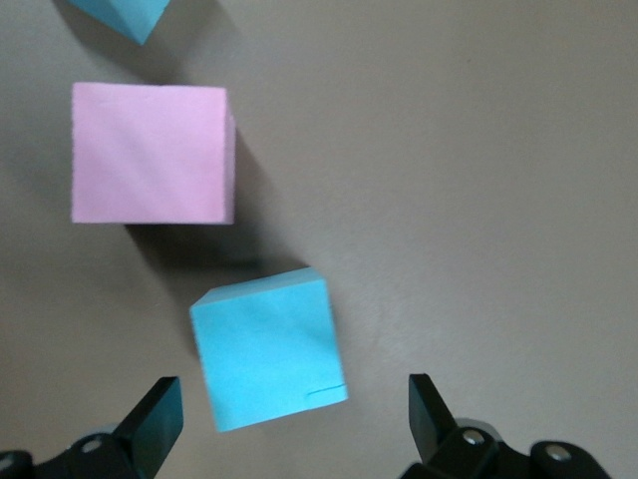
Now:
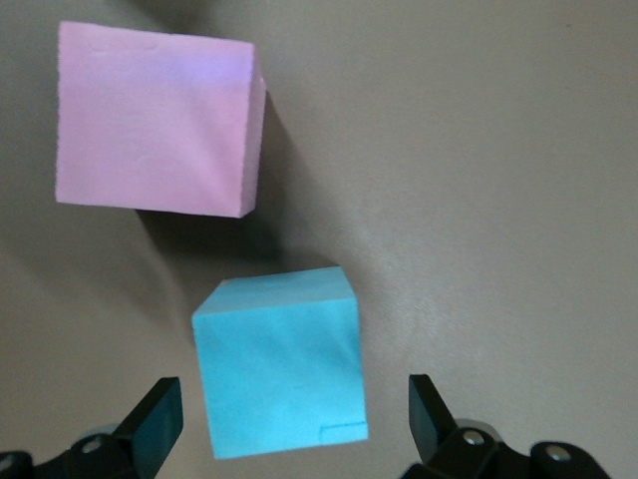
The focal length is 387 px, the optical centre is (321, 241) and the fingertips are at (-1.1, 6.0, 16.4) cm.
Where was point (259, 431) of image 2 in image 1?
[254, 403]
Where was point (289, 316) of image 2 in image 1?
[272, 299]
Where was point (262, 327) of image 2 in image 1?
[250, 311]
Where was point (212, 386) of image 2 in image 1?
[211, 367]
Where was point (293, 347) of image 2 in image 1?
[277, 326]
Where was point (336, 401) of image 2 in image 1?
[317, 369]
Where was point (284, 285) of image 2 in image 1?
[265, 282]
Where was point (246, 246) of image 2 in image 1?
[228, 258]
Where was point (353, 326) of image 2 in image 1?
[325, 303]
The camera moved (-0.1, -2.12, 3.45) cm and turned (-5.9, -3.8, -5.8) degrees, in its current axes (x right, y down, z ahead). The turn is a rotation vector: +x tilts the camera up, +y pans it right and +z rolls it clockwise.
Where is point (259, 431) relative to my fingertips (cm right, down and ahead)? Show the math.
In image 1: (254, 403)
Lens distortion: small
With the camera's turn undone = (254, 403) rotated by (5.9, 3.8, 5.8) degrees = (269, 351)
Disparity in y = 351 - 431 = -80 px
Pixels from centre = 351 - 241 = 110 px
Depth = (focal length * move down - pixels from centre * move ahead) / disparity = (387 * (-2.12) - 110 * 3.45) / (-80) = (-820.44 - 379.5) / (-80) = -1199.94 / (-80) = 15.0 cm
Right of the camera = (x - centre x) * depth / focal length = (259 - 321) * 15.0 / 387 = -2.4 cm
Down from the camera = (y - centre y) * depth / focal length = (431 - 241) * 15.0 / 387 = 7.4 cm
Offset = (right, down, depth) - fingertips = (-2.4, 7.4, 15.0) - (-1.1, 6.0, 16.4) = (-1.3, 1.4, -1.4) cm
Between the fingers? maybe
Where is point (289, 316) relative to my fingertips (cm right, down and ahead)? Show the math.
In image 1: (272, 299)
Lens distortion: small
With the camera's turn undone = (272, 299) rotated by (5.9, 3.8, 5.8) degrees = (295, 255)
Disparity in y = 255 - 316 = -61 px
Pixels from centre = 255 - 241 = 14 px
Depth = (focal length * move down - pixels from centre * move ahead) / disparity = (387 * (-2.12) - 14 * 3.45) / (-61) = (-820.44 - 48.3) / (-61) = -868.74 / (-61) = 14.2 cm
Right of the camera = (x - centre x) * depth / focal length = (289 - 321) * 14.2 / 387 = -1.2 cm
Down from the camera = (y - centre y) * depth / focal length = (316 - 241) * 14.2 / 387 = 2.8 cm
Offset = (right, down, depth) - fingertips = (-1.2, 2.8, 14.2) - (-1.1, 6.0, 16.4) = (-0.1, -3.2, -2.2) cm
Between the fingers? no
